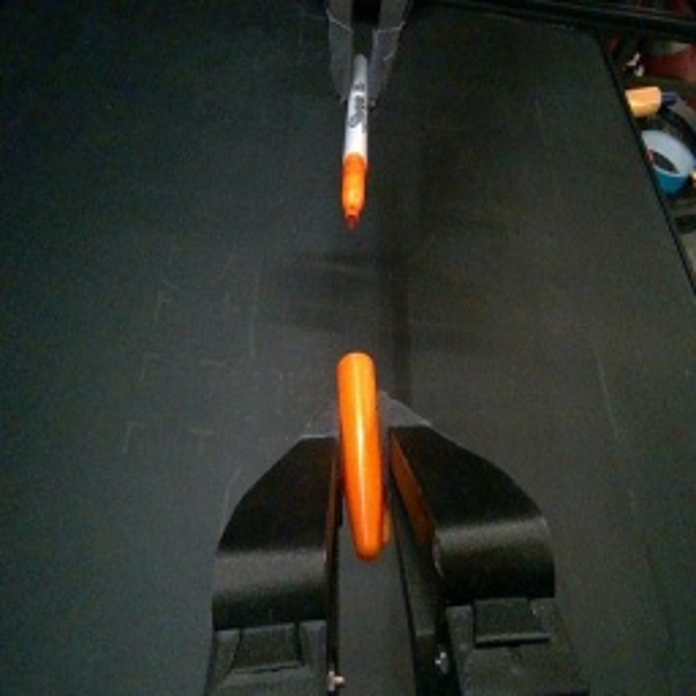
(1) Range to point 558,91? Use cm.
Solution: 48.4
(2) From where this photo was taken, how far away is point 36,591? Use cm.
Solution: 25.0
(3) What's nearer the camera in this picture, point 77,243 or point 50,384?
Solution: point 50,384
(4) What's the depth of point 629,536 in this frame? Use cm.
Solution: 28.9
